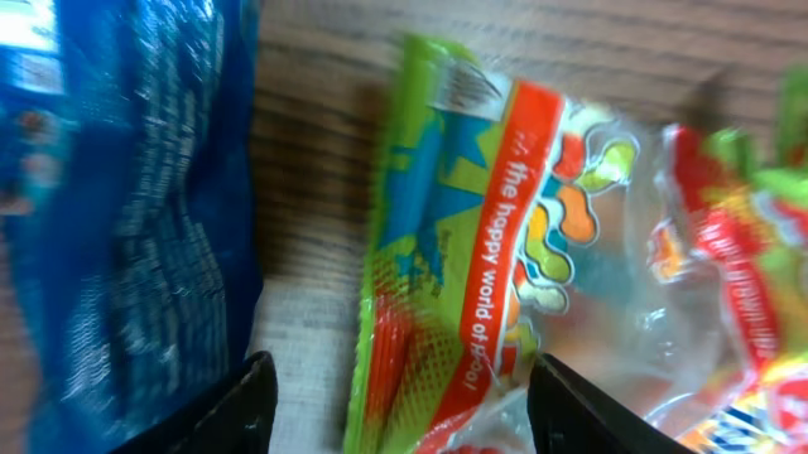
fingertips to the blue packet = 83 mm
